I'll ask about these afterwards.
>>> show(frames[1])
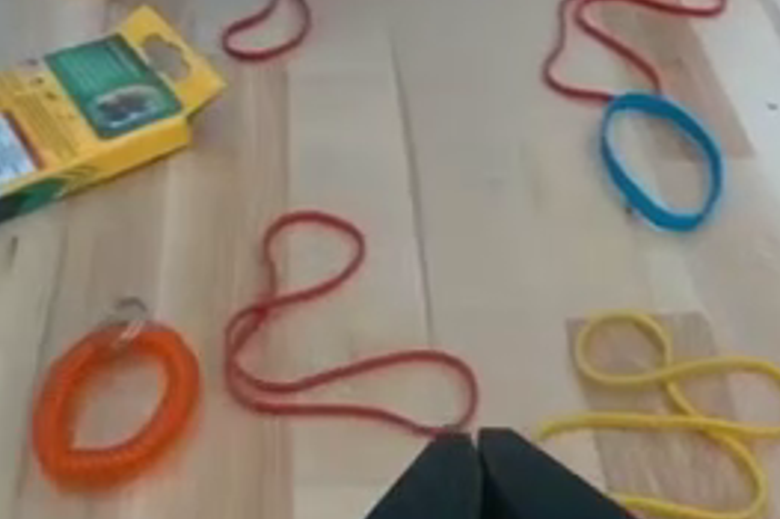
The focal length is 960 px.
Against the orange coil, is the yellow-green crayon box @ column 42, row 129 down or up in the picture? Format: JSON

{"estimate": "up"}

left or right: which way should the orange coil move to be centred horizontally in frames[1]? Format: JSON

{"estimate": "right"}

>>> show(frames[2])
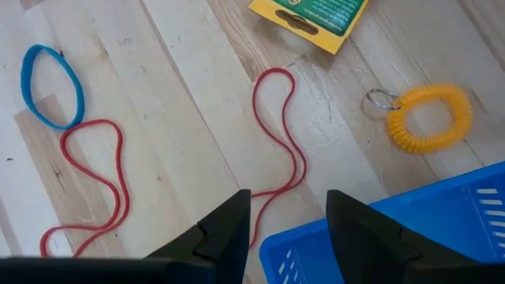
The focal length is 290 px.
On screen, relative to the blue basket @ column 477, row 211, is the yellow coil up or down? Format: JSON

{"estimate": "up"}

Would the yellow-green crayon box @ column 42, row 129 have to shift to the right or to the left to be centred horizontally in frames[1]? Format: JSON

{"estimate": "right"}

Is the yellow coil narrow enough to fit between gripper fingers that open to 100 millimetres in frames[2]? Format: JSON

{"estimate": true}

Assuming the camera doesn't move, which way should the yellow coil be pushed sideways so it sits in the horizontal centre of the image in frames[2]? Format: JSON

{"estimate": "left"}

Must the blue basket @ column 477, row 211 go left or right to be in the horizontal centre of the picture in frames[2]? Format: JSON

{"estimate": "left"}

